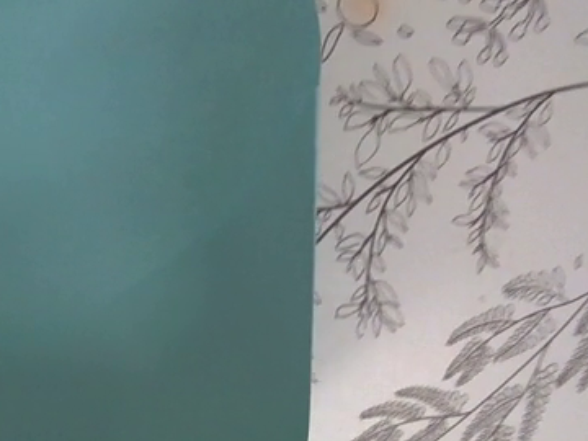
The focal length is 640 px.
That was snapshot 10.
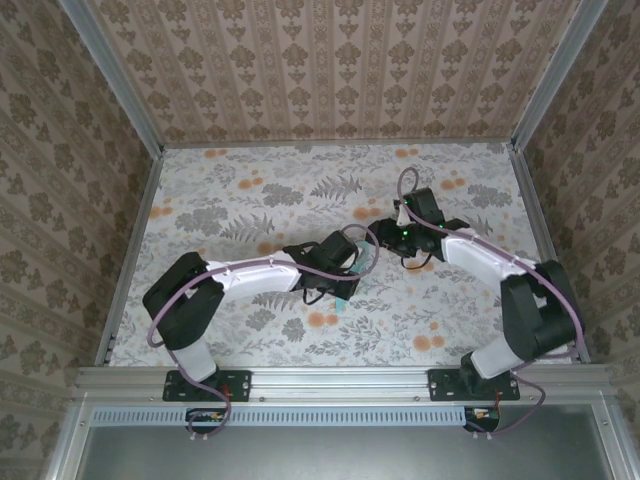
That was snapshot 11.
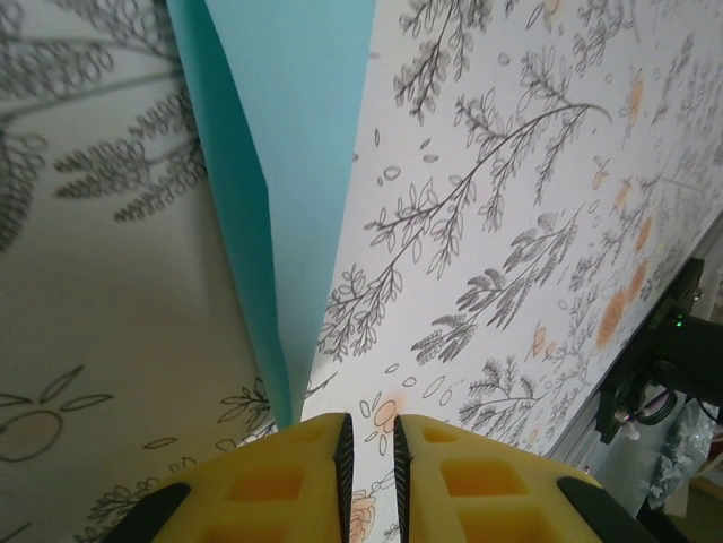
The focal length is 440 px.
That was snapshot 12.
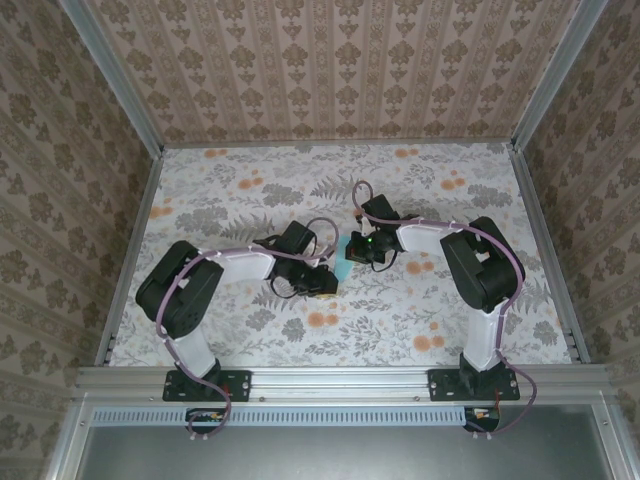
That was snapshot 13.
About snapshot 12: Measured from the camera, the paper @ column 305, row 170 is 0.08 m away.
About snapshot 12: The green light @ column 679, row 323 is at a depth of 0.35 m.
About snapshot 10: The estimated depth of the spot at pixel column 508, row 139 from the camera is 0.15 m.
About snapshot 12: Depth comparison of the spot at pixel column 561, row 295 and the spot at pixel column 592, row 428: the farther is the spot at pixel column 592, row 428.
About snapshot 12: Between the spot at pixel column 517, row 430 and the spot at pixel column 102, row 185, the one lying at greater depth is the spot at pixel column 517, row 430.
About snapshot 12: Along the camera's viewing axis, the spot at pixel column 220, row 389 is 0.09 m out.
